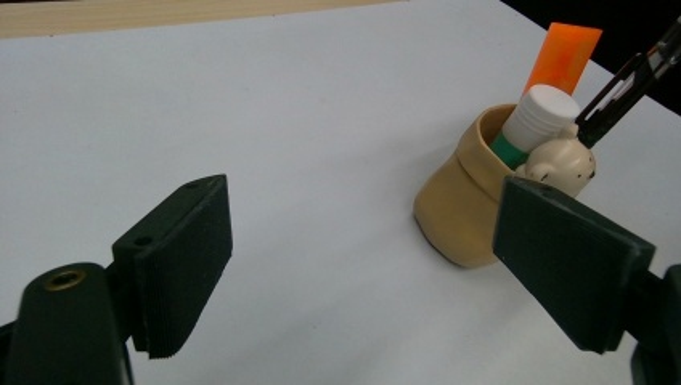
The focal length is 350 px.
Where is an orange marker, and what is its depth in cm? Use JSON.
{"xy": [570, 40], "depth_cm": 18.4}
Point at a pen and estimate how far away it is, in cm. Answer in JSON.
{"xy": [641, 72], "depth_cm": 16.1}
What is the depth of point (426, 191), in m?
0.23
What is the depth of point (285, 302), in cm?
18.9
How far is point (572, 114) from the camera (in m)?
0.16
